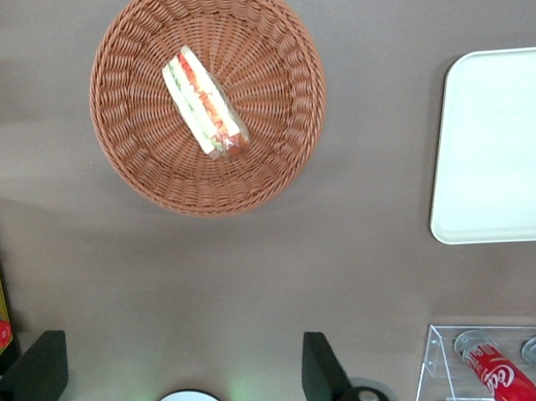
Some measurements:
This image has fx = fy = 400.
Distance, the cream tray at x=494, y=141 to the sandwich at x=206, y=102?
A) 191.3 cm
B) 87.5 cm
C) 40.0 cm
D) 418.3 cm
C) 40.0 cm
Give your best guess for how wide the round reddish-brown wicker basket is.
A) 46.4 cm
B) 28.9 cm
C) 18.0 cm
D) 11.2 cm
B) 28.9 cm
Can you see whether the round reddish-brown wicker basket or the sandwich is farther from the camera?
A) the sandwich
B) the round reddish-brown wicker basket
B) the round reddish-brown wicker basket
